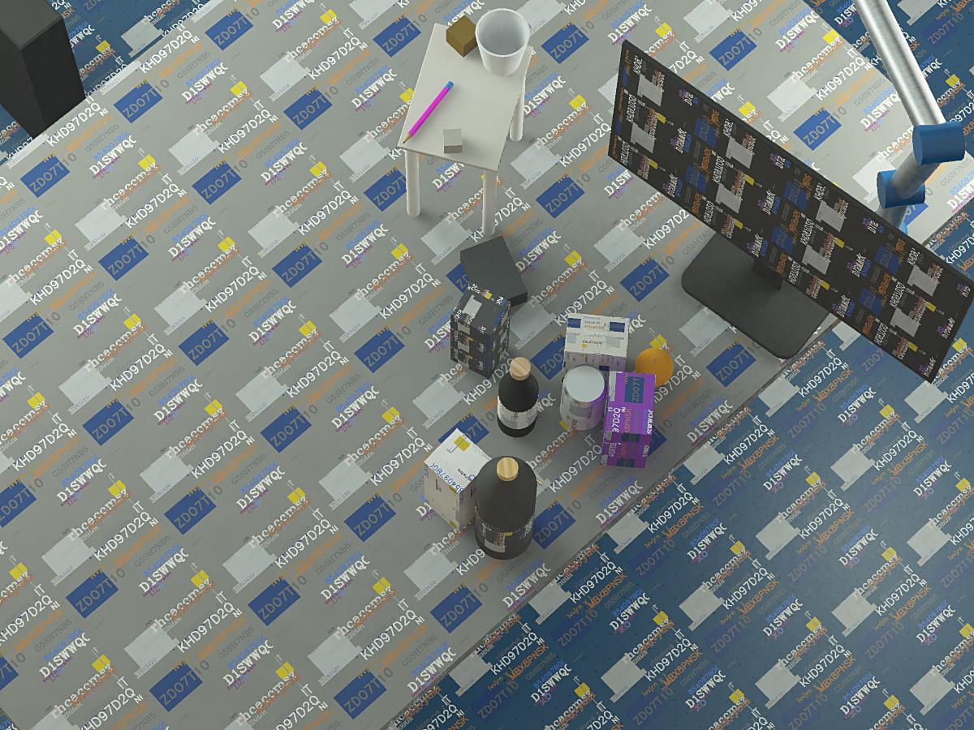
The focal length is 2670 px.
the cup @ (502,40) range from camera (feet) ... 13.2
estimated depth of the pencil @ (428,110) (feet) ... 13.0
the block @ (452,141) distance from viewpoint (feet) ... 12.9
point (495,251) z distance from camera (feet) ... 13.6
closest to lens, point (855,417) or the box @ (480,330) ... box @ (480,330)
